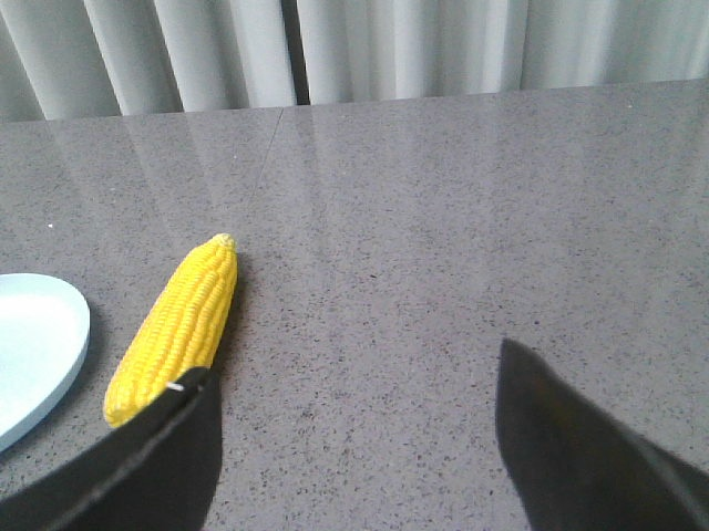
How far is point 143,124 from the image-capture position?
711mm

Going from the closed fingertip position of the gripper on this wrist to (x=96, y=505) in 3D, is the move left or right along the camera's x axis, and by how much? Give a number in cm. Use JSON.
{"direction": "left", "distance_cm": 3.4}

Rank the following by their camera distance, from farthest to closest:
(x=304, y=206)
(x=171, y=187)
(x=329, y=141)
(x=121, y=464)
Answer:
1. (x=329, y=141)
2. (x=171, y=187)
3. (x=304, y=206)
4. (x=121, y=464)

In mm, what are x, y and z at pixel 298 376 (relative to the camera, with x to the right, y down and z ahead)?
(-34, 81, 357)

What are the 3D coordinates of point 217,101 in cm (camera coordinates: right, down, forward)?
(-18.2, -20.7, 74.7)

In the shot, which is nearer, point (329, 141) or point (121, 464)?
point (121, 464)

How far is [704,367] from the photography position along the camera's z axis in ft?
1.101

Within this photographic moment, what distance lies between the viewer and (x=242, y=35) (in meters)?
0.686

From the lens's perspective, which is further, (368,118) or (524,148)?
(368,118)

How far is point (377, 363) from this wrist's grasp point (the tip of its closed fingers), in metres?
0.247

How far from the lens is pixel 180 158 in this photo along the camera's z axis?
62.6 cm

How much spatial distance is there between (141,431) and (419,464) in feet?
0.794

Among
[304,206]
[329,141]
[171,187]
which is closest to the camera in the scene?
[304,206]

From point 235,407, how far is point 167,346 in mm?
57

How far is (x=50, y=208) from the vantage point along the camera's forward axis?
558 mm

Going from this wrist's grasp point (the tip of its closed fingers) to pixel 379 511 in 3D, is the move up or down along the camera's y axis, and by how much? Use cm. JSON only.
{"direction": "down", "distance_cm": 10.1}

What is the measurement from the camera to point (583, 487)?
80 mm

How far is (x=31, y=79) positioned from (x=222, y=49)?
0.253 meters

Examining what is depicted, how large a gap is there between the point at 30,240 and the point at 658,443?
0.525 meters

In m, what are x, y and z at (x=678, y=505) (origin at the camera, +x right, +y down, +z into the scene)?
(0.038, 0.029, 0.063)

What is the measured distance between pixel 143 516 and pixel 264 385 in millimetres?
280

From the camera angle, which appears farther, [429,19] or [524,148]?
[429,19]

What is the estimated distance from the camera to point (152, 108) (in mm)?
752

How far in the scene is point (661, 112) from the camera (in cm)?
61.6

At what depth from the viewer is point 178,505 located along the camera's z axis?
0.092 m

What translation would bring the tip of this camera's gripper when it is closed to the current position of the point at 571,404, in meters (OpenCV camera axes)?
(0.033, -0.007, -0.026)

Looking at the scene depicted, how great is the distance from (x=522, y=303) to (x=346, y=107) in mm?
403
